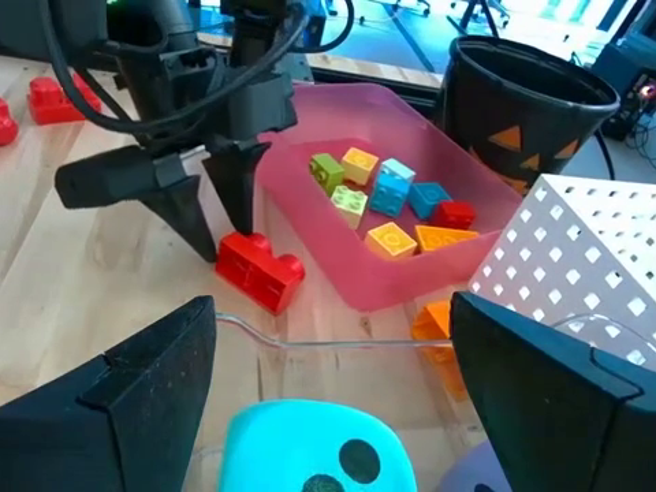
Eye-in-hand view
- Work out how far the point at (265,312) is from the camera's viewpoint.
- Roughly 33.0 cm.
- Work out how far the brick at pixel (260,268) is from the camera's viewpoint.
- Roughly 31.8 cm.
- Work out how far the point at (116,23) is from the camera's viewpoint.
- Roughly 24.0 cm.
